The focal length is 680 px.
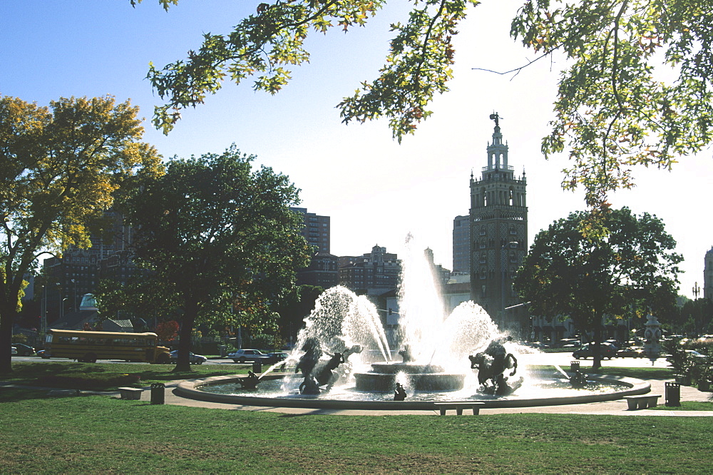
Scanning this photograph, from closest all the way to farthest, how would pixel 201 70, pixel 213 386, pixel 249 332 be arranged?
1. pixel 201 70
2. pixel 213 386
3. pixel 249 332

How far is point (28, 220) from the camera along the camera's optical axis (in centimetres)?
3198

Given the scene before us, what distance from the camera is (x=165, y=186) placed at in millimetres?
37750

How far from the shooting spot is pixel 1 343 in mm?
32625

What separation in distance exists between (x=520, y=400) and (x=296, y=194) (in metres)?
24.2

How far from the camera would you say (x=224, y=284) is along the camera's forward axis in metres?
38.0

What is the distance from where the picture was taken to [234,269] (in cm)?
3647

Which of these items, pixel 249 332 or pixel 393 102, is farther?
pixel 249 332

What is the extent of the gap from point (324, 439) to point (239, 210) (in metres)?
27.1

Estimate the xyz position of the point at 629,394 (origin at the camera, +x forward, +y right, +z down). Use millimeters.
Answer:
(21391, 8662, 4958)

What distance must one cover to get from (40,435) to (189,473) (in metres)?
4.95

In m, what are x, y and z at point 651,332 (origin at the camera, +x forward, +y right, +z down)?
(59.69, 26.06, 8.35)

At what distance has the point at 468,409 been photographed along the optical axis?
18156 mm

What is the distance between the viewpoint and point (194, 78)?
26.9 ft

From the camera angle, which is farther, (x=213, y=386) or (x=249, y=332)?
(x=249, y=332)

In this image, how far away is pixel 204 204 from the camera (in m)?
37.9

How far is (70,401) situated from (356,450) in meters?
12.0

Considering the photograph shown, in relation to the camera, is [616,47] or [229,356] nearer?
[616,47]

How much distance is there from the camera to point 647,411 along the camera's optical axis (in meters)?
17.9

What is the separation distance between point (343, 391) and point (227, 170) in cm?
1876

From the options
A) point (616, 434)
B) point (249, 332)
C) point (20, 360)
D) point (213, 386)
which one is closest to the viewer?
point (616, 434)

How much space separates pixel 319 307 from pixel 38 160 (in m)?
18.6

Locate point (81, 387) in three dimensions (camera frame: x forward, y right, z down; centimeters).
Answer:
(2506, -1020, 557)
